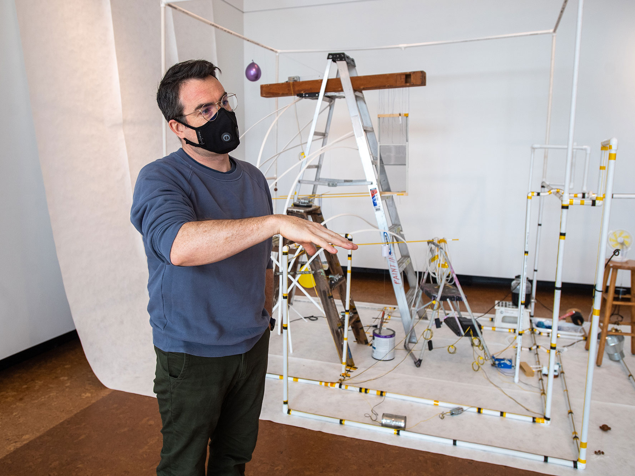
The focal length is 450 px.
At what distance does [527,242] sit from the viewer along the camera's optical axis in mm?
2966

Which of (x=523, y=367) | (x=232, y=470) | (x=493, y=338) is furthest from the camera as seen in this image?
(x=493, y=338)

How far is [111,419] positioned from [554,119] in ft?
15.6

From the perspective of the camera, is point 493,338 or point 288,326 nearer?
point 288,326

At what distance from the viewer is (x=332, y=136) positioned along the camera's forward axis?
544 centimetres

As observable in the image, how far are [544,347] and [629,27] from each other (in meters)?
3.34

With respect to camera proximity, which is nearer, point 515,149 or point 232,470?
point 232,470

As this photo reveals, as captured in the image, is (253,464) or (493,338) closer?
(253,464)

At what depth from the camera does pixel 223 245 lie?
0.99 metres

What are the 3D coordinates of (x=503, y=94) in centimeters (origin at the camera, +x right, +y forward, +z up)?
(201, 483, 155)

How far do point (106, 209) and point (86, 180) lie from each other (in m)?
0.24

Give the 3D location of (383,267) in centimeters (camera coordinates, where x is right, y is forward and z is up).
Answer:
(83, 567, -37)

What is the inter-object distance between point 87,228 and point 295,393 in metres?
1.78

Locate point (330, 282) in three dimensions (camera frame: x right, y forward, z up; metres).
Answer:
(0.10, 3.30, -0.33)

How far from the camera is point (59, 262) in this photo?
10.7 feet

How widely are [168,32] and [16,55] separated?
3.44ft

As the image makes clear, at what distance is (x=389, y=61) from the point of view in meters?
5.23

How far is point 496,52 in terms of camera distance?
189 inches

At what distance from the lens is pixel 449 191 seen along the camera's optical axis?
5197 millimetres

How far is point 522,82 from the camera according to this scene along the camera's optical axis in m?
4.74

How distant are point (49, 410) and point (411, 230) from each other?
157 inches

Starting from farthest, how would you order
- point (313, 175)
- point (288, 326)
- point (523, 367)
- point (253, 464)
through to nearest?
point (313, 175)
point (523, 367)
point (288, 326)
point (253, 464)

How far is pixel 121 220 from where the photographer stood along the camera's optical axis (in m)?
3.35
